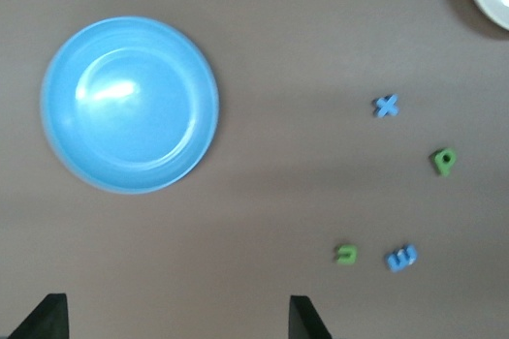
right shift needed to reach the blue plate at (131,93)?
No.
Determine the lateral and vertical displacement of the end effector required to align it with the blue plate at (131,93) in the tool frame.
7.4 centimeters to the left and 13.3 centimeters up.
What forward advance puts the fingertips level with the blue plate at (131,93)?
Roughly 29.4 centimeters.
